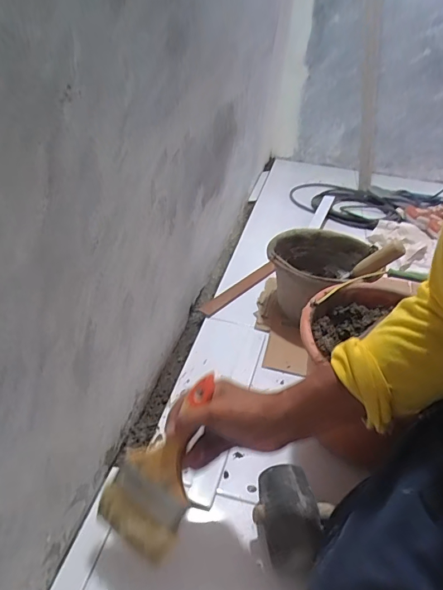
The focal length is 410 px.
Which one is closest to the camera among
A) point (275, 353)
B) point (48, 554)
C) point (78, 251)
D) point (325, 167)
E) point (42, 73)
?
point (42, 73)

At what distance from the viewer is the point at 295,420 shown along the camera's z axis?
1.478 ft

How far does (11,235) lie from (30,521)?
0.284 m

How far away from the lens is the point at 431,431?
0.432 m

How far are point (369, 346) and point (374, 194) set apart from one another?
4.749ft

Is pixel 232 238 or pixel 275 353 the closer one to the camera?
pixel 275 353

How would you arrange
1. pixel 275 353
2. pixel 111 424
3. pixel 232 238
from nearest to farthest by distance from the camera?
1. pixel 111 424
2. pixel 275 353
3. pixel 232 238

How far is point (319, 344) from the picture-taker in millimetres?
571

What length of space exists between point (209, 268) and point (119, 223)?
648 mm

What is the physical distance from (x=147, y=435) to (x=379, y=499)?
0.370m

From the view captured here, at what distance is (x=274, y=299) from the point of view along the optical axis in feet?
3.335

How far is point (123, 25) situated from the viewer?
0.382m

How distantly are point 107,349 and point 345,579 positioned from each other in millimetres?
351

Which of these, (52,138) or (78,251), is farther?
(78,251)

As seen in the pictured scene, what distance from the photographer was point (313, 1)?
67.31 inches

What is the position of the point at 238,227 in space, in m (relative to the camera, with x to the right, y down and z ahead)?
(0.060, -0.240, 1.451)

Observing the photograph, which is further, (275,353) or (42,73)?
(275,353)

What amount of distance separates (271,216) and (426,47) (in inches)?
41.06

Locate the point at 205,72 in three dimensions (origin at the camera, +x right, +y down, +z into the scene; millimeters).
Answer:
(-28, -396, 730)

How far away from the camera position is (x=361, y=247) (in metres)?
0.995

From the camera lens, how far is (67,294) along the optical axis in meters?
0.385

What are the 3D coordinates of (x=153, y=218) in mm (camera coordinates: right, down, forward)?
(-97, -108, 580)

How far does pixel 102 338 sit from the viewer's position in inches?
19.21
